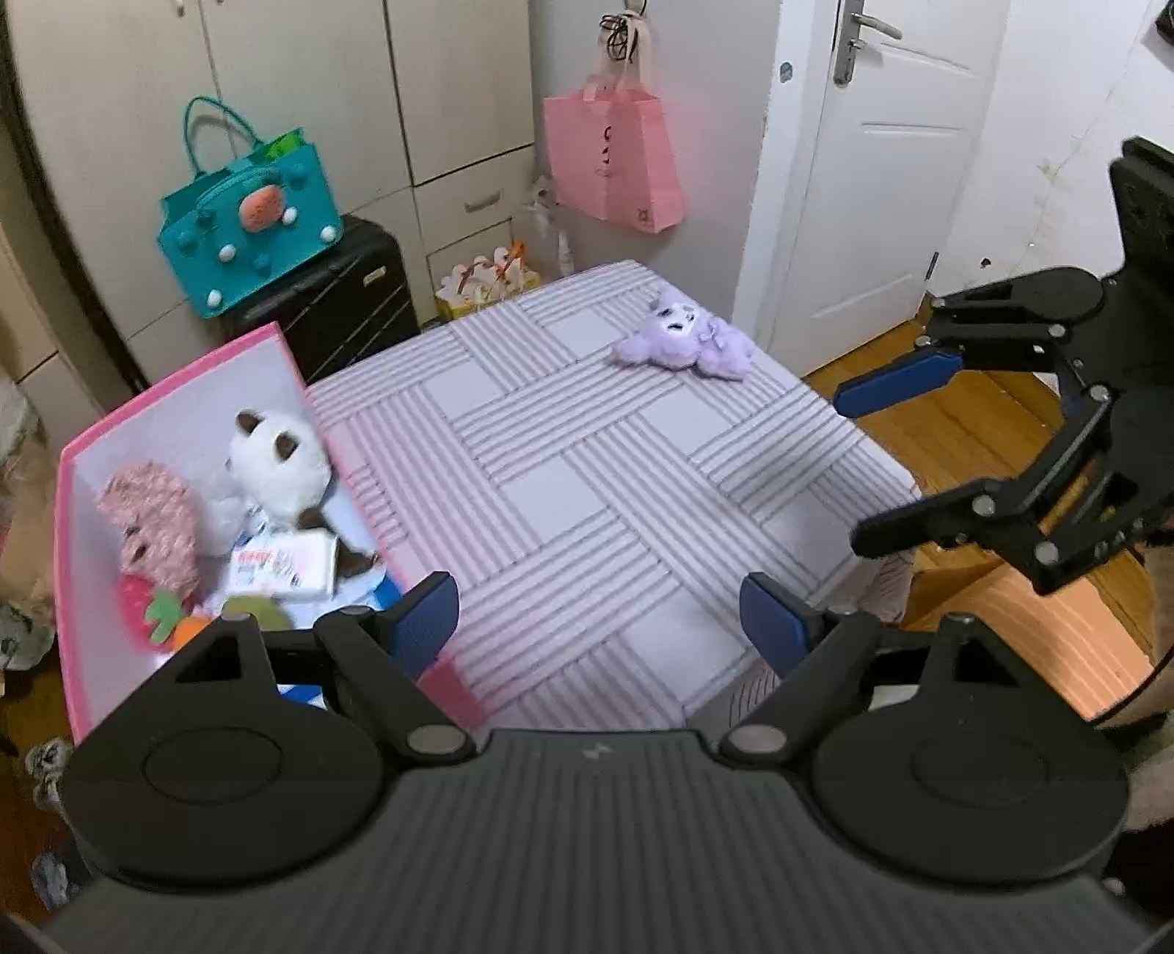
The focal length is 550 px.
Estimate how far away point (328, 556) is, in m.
0.31
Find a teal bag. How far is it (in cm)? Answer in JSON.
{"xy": [258, 216], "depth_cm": 65.2}
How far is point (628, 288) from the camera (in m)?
0.53
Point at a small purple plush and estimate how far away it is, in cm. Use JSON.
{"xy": [679, 336], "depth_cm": 43.1}
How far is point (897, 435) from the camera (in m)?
1.27
